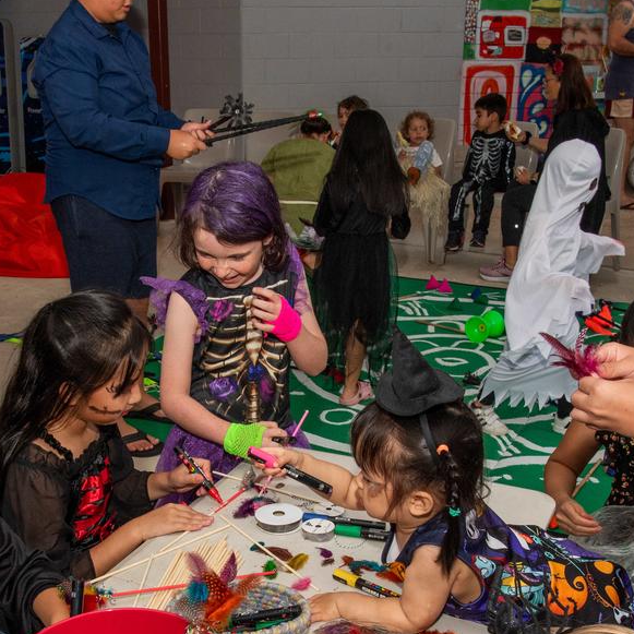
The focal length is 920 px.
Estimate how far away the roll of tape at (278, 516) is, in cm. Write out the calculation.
Endpoints: (253, 516), (302, 519)
True size: about 10.8 cm
Size in pixels = sqrt((302 - 253)^2 + (519 - 516)^2) = 49 px
Distance from the camera = focal length * true size / size in pixels = 920 * 10.8 / 49 = 202.8 cm
